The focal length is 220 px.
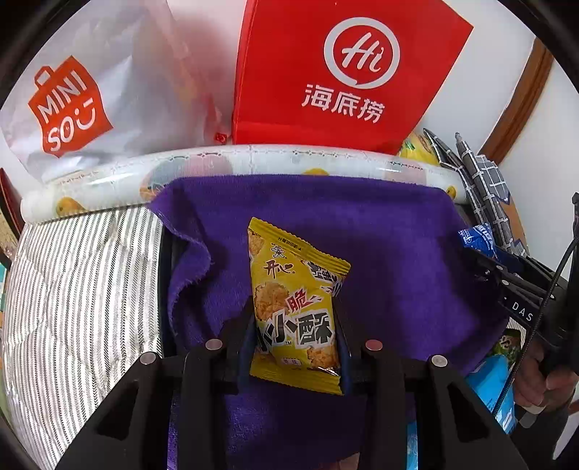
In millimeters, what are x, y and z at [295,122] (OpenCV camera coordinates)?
(2, -132, 212)

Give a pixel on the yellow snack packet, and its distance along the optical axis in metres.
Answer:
[290, 289], 0.096 metres

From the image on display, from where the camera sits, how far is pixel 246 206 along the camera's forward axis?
18.2cm

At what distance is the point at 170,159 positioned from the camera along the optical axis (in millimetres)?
153

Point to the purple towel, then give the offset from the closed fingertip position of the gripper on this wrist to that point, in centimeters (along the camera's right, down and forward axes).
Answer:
(380,224), offset (9.2, -5.7, 9.3)

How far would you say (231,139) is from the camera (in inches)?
9.61

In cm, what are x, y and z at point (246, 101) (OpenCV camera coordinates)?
(-4.7, -14.1, 18.1)

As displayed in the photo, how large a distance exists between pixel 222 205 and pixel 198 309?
0.086 metres

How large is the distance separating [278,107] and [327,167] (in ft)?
0.267

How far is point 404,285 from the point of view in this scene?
0.188 meters

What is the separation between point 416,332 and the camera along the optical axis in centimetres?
16.3

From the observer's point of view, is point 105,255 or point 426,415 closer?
point 426,415

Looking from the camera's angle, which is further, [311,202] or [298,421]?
[311,202]

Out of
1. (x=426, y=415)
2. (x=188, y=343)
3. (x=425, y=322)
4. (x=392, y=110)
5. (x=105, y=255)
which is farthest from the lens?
(x=392, y=110)

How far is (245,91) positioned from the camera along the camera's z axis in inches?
6.75

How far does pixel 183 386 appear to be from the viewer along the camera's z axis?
0.164 feet

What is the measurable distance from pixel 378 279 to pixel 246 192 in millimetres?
135

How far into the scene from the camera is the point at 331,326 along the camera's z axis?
88mm

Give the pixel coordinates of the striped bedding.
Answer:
(80, 297)

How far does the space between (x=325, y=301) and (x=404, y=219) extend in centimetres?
19.6
